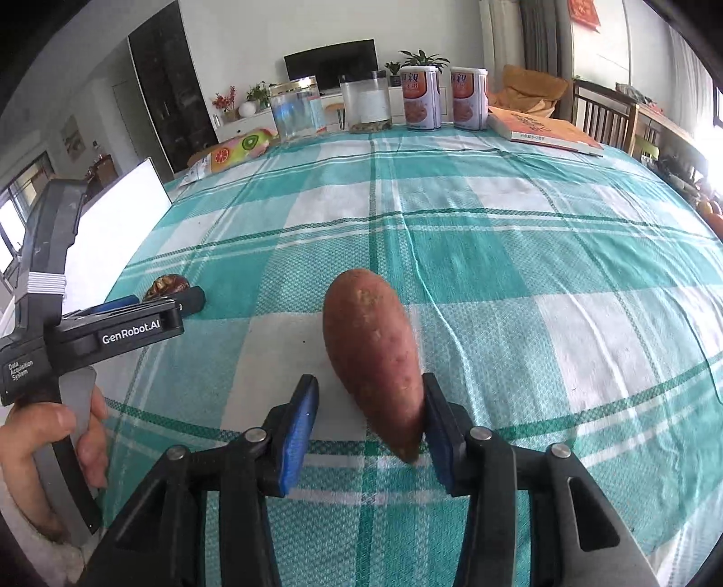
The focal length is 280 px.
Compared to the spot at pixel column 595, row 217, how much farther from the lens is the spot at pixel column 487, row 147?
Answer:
Approximately 12.3 centimeters.
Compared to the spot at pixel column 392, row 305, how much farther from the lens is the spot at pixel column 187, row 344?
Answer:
Approximately 5.1 centimeters.
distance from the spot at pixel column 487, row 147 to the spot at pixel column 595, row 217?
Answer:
Approximately 19.3 centimeters.
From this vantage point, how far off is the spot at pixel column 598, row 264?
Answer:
Approximately 15.5 centimeters.
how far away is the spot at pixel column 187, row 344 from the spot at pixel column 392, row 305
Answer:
Approximately 14.4 centimeters.
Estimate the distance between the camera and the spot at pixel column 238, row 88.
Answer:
Approximately 194.1 centimeters.
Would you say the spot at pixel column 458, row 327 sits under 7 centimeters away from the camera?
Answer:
No.
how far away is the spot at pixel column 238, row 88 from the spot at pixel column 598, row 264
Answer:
Approximately 322.5 centimeters.
